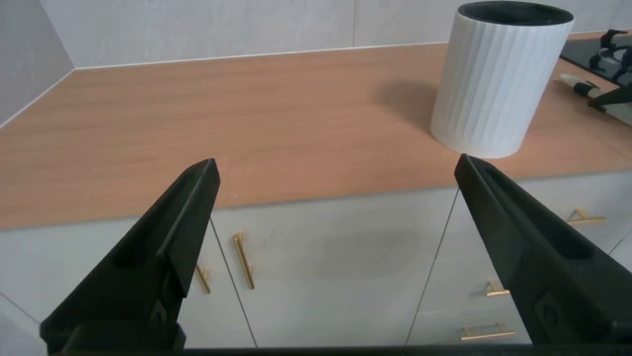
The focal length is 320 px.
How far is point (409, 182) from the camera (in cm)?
45.9
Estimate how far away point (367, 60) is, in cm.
81.2
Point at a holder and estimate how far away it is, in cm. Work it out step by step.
Location: (504, 79)
Opposite edges: (445, 64), (544, 89)
Span in the image = √((544 - 445)² + (89 - 64)²) = 102 px
Real span ≈ 12.9 cm
Depth = focal length · real span / span in the image = 320 · 12.9 / 102 = 40.5 cm
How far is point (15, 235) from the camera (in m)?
0.430
